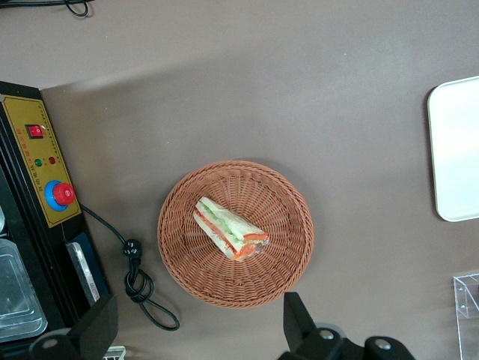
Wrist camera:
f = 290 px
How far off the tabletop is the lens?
56.5 cm
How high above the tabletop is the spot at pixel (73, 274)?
10.8 cm
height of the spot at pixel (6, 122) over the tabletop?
14.2 cm
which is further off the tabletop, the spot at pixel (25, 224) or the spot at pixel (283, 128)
the spot at pixel (25, 224)
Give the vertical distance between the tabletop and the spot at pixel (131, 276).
3.7 cm
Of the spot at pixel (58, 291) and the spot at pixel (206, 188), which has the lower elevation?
the spot at pixel (206, 188)
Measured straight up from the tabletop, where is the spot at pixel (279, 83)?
0.0 cm
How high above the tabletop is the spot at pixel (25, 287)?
13.3 cm
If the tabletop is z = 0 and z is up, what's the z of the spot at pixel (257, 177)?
4.0 cm
